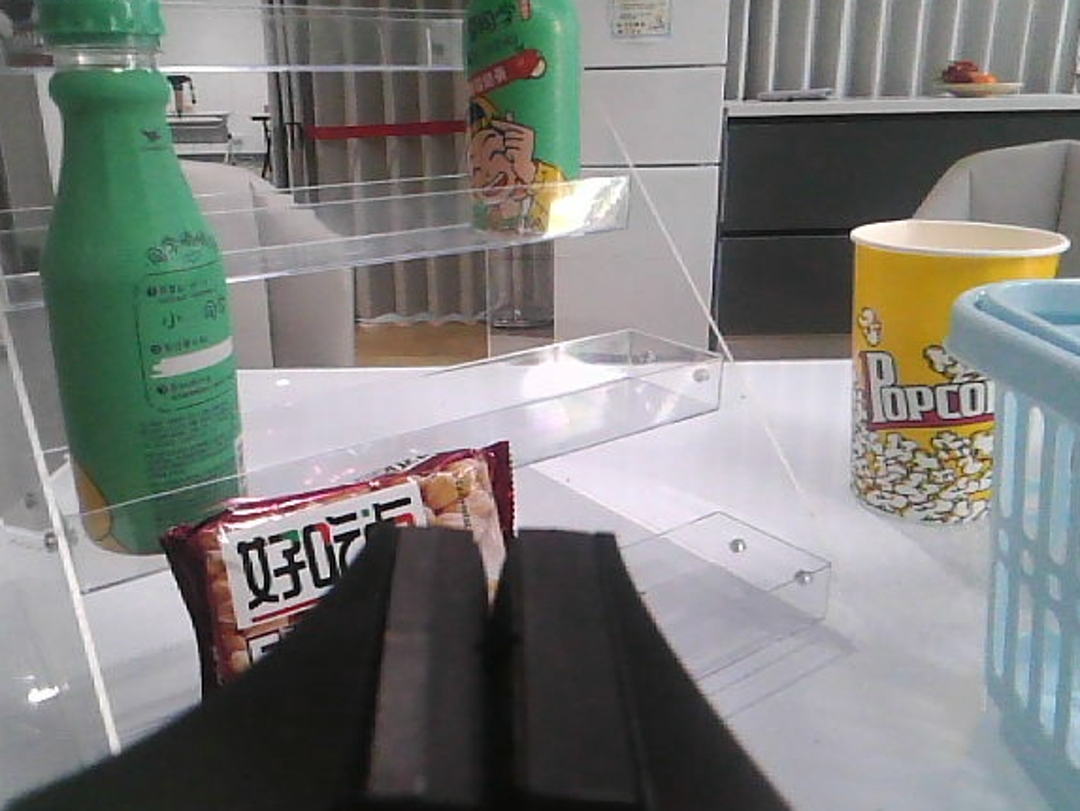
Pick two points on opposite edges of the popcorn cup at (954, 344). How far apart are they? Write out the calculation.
True span ~ 19.8 cm
Edges: (947, 523), (960, 222)
Apparent span = sqrt((960 - 947)**2 + (523 - 222)**2) = 301 px
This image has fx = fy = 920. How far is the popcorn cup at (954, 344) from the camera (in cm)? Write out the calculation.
Depth = focal length * true span / apparent span = 920 * 19.8 / 301 = 60.5 cm
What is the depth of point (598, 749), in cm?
7.4
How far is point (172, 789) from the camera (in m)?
0.06
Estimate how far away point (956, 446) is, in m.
0.57
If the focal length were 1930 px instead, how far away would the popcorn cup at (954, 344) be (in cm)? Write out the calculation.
Depth = focal length * true span / apparent span = 1930 * 19.8 / 301 = 127.0 cm
